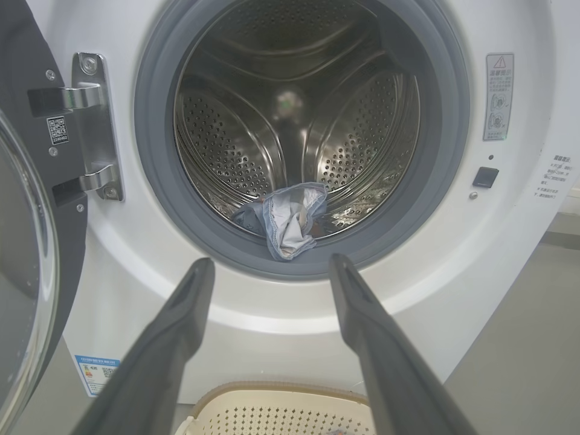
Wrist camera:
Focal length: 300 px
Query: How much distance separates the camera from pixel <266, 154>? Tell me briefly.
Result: That's 0.662 metres.
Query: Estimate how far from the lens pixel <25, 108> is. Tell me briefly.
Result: Approximately 0.203 metres.
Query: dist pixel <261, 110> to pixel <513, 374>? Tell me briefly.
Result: About 0.827 metres.
